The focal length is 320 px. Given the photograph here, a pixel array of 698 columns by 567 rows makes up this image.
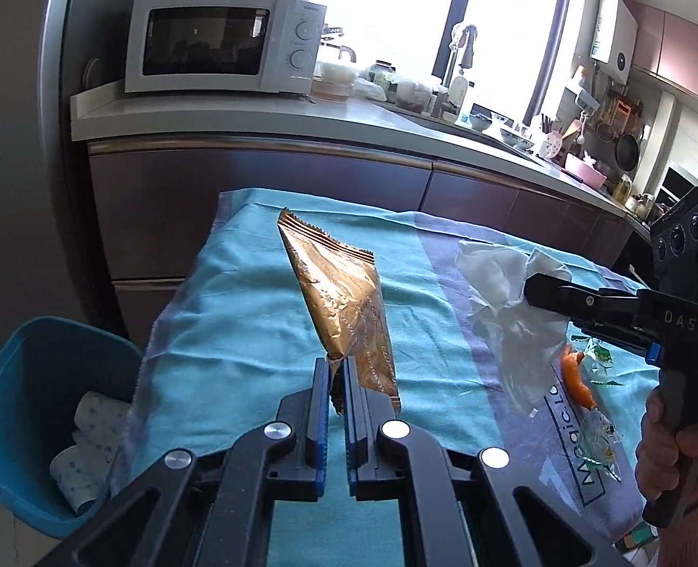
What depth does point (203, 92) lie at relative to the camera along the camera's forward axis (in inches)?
23.88

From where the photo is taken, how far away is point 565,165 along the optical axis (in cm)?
139.6

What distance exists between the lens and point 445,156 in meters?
0.683

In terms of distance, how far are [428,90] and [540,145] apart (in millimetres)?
743

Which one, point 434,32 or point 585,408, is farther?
point 434,32

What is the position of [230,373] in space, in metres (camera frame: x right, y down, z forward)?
(-0.078, 0.059, 0.196)

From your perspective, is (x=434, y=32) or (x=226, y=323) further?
(x=434, y=32)

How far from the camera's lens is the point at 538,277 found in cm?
16.2

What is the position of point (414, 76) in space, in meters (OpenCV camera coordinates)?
(0.250, -0.761, 0.999)

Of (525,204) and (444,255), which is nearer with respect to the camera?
(444,255)

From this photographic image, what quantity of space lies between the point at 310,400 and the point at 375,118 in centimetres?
71.3

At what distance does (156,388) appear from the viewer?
175 mm

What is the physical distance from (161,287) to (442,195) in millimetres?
703

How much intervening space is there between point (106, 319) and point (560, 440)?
87.2 centimetres

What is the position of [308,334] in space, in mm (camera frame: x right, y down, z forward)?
(-31, 39, 245)

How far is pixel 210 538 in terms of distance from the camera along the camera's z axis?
41mm

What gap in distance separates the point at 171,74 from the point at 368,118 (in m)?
0.466

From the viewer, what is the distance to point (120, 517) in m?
0.041

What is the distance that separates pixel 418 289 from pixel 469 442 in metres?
0.165

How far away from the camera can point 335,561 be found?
122mm

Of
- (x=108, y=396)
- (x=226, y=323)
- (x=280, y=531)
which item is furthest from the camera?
(x=108, y=396)

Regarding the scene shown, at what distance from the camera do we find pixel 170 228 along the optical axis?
22.58 inches

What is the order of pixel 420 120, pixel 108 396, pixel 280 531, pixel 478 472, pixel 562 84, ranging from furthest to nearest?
pixel 562 84, pixel 420 120, pixel 108 396, pixel 280 531, pixel 478 472
